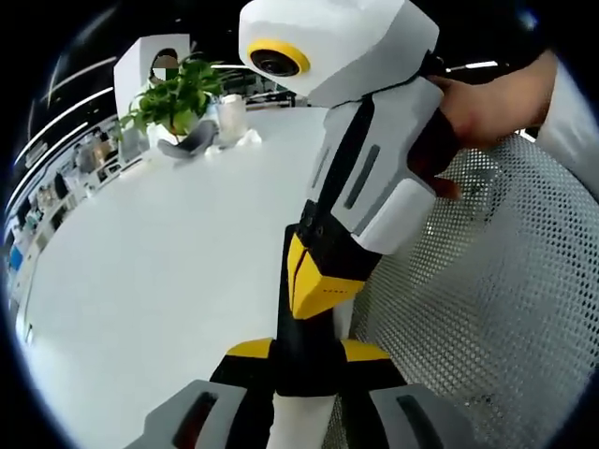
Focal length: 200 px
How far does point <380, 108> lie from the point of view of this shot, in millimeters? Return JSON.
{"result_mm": 58}
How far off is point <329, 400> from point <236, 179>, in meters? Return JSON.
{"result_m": 0.322}
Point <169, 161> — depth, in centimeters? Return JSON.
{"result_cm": 44.5}
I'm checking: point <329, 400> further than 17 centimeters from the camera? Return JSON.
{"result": false}
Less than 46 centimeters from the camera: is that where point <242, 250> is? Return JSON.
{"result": true}
